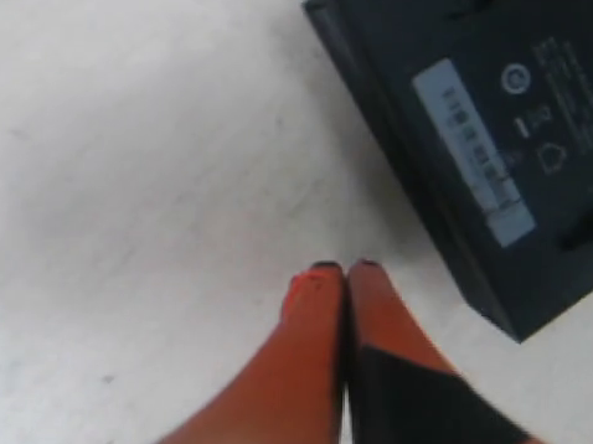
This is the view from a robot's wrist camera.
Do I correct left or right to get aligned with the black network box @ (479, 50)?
To reach the black network box, the hand has to go right.
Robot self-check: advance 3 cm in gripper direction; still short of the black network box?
no
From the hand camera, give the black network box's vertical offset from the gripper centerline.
On the wrist cam picture, the black network box is away from where the fingers aim, vertically, by 5 cm up.
